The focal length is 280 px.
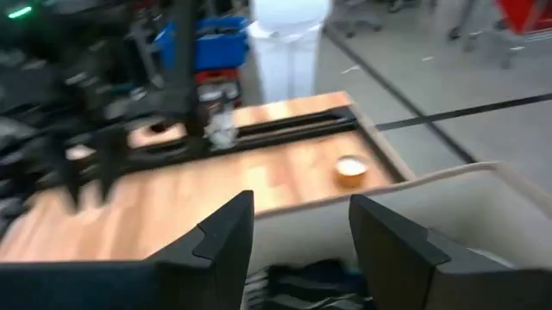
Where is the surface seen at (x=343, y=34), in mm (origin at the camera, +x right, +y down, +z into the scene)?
(740, -1367, 3111)

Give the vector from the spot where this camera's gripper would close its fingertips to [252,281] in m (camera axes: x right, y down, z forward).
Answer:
(-0.037, 0.111, 0.183)

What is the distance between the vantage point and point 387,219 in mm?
82

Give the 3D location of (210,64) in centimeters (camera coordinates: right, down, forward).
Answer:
(-46.1, -63.7, 191.1)

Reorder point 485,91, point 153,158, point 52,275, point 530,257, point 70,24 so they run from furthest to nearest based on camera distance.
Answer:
point 485,91
point 153,158
point 70,24
point 530,257
point 52,275

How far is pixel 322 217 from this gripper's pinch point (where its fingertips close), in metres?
0.166

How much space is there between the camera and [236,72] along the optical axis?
2.049 m

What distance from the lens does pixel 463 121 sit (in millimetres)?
1785

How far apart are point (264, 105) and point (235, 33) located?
1276 millimetres

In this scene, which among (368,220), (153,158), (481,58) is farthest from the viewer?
(481,58)

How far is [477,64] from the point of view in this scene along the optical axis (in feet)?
7.723

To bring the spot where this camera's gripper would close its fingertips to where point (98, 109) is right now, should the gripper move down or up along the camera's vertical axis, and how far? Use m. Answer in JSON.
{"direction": "up", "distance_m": 0.068}

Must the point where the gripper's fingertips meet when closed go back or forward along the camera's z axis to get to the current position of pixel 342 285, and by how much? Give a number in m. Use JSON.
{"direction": "forward", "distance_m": 0.154}

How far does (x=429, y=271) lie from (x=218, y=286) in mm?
46

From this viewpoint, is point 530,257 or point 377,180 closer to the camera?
point 530,257

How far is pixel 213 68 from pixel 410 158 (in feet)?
4.595

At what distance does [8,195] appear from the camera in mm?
567

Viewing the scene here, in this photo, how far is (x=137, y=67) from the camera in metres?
2.306

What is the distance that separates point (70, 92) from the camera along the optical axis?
27.6cm

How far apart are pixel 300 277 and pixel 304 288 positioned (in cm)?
2.7

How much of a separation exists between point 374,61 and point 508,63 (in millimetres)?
1047

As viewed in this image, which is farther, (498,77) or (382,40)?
(382,40)

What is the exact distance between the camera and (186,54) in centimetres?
52.8

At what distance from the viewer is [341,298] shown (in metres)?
0.250

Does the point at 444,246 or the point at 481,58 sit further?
the point at 481,58

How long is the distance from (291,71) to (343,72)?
2.794 ft

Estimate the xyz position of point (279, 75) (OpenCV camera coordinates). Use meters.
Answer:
(0.010, -0.522, 1.784)
